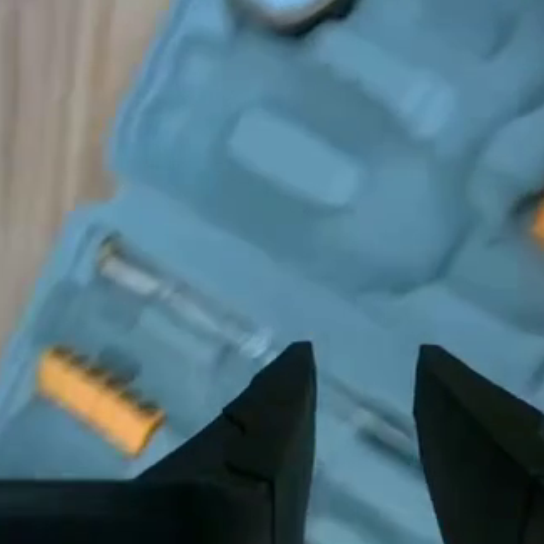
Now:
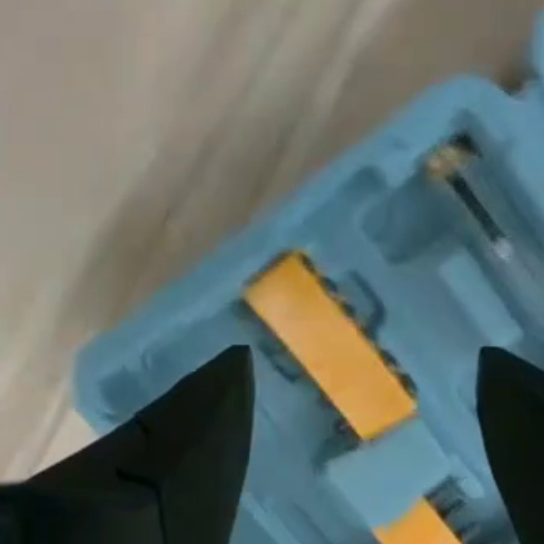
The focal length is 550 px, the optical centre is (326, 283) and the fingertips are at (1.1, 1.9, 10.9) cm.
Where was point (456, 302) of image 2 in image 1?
[163, 342]
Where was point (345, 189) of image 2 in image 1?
[53, 301]
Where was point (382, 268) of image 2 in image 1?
[120, 338]
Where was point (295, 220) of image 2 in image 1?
[32, 331]
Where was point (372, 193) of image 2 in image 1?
[79, 295]
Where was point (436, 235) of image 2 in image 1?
[134, 303]
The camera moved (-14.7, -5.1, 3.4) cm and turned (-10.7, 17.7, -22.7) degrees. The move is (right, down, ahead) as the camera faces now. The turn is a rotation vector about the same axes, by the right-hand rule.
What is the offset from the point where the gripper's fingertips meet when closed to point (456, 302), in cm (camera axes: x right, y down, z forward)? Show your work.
In image 1: (163, 342)
Lens distortion: small
Without the rotation = (163, 342) rotated by (10.7, -17.7, 22.7) degrees = (-37, 125)
Parallax in x = -37 − 456 = -493 px
Pixels from centre = -37 − 326 = -363 px
Depth = (focal length × move right − pixels from centre × move ahead) ÷ parallax = (550 × (-14.7) − (-363) × 3.4) ÷ (-493) = (-8085 − (-1234.2)) ÷ (-493) = -6850.8 ÷ (-493) = 13.9 cm
Right of the camera = (x − centre x) × depth ÷ focal length = (456 − 326) × 13.9 ÷ 550 = 3.3 cm
Down from the camera = (y − centre y) × depth ÷ focal length = (302 − 283) × 13.9 ÷ 550 = 0.5 cm
Offset = (right, down, depth) − fingertips = (3.3, 0.5, 13.9) − (1.1, 1.9, 10.9) = (2.2, -1.4, 3.0) cm
If I closed now, would that point be between the fingertips? no
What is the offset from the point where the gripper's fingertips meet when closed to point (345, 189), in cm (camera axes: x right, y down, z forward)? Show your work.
In image 1: (53, 301)
Lens distortion: small
Without the rotation = (53, 301) rotated by (10.7, -17.7, 22.7) degrees = (-175, 13)
Parallax in x = -175 − 345 = -520 px
Pixels from centre = -175 − 326 = -501 px
Depth = (focal length × move right − pixels from centre × move ahead) ÷ parallax = (550 × (-14.7) − (-501) × 3.4) ÷ (-520) = (-8085 − (-1703.4)) ÷ (-520) = -6381.6 ÷ (-520) = 12.3 cm
Right of the camera = (x − centre x) × depth ÷ focal length = (345 − 326) × 12.3 ÷ 550 = 0.4 cm
Down from the camera = (y − centre y) × depth ÷ focal length = (189 − 283) × 12.3 ÷ 550 = -2.1 cm
Offset = (right, down, depth) − fingertips = (0.4, -2.1, 12.3) − (1.1, 1.9, 10.9) = (-0.7, -4.0, 1.4) cm
If I closed now, would that point be between the fingertips? no
